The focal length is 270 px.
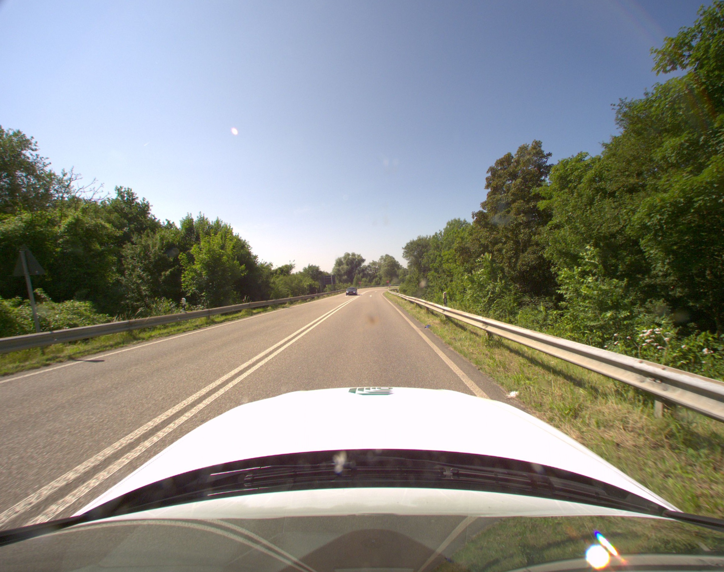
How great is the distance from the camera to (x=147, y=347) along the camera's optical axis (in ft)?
24.3

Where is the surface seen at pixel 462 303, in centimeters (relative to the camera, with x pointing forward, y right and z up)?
(1772, 624, -125)

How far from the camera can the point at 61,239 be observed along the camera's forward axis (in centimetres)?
1319

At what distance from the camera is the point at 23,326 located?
8.90 meters

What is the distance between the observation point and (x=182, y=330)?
10023mm

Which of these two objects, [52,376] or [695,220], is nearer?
[52,376]

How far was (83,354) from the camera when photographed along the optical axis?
6.56 m

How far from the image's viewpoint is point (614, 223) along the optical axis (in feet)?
33.0

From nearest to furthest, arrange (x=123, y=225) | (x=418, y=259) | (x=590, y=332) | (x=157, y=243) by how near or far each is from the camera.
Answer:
(x=590, y=332), (x=157, y=243), (x=123, y=225), (x=418, y=259)

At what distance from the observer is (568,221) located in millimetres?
11525

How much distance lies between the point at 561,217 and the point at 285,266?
44226 millimetres

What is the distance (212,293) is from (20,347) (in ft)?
47.6

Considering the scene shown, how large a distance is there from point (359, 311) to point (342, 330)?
22.2ft

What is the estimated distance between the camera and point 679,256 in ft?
30.3

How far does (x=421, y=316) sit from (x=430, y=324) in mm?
2419

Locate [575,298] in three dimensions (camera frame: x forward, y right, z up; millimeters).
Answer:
(7578, 5828, -401)

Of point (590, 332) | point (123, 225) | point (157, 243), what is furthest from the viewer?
point (123, 225)

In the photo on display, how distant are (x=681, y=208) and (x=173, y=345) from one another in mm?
14263

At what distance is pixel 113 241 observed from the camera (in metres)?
14.9

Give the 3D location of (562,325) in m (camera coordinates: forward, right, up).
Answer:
(8.28, 5.96, -1.24)

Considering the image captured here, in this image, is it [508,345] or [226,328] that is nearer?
[508,345]

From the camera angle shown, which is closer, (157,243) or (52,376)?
(52,376)

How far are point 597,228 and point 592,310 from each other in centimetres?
448
